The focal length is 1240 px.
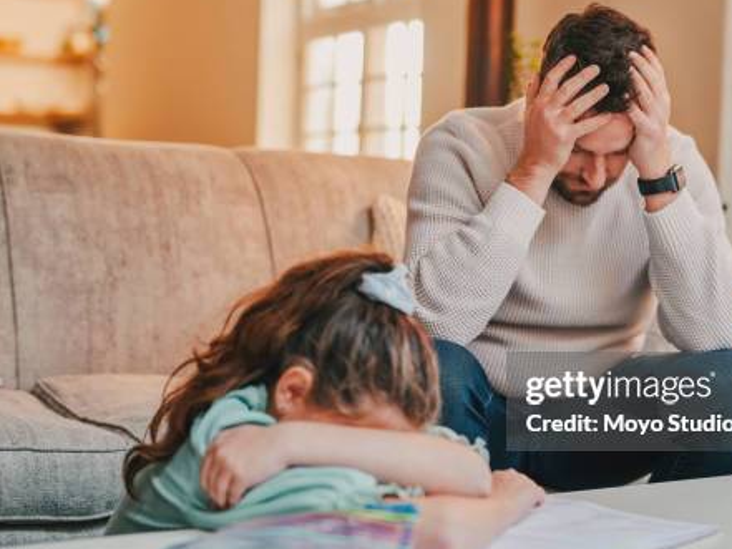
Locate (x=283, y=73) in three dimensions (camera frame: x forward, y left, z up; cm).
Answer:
(503, 33, 81)

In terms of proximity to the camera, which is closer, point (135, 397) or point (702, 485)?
point (702, 485)

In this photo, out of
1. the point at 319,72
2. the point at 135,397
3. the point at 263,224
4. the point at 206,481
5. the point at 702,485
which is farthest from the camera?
the point at 319,72

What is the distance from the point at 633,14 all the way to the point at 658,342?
1673 millimetres

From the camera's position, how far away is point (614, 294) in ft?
6.25

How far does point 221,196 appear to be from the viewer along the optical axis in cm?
269

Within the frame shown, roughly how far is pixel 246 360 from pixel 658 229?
904 millimetres

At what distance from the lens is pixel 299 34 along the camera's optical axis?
5038 millimetres

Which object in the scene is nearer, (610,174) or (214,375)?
(214,375)

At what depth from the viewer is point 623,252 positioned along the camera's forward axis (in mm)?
1909

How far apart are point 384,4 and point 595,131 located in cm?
299

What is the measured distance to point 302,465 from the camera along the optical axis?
37.5 inches

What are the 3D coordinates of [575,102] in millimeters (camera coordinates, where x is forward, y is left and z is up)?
(1707, -290, 239)

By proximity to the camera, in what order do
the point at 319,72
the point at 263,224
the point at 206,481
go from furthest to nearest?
the point at 319,72 > the point at 263,224 > the point at 206,481

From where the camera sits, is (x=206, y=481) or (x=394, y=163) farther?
(x=394, y=163)

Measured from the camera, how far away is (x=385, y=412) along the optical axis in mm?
1038

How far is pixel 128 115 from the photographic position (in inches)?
249

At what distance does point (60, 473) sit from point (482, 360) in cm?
65

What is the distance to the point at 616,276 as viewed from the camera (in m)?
1.90

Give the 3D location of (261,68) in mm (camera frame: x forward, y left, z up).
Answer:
(4968, 417, 821)

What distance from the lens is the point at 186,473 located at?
104cm

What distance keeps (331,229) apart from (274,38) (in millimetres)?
2388

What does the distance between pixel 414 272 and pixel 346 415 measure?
0.82 meters
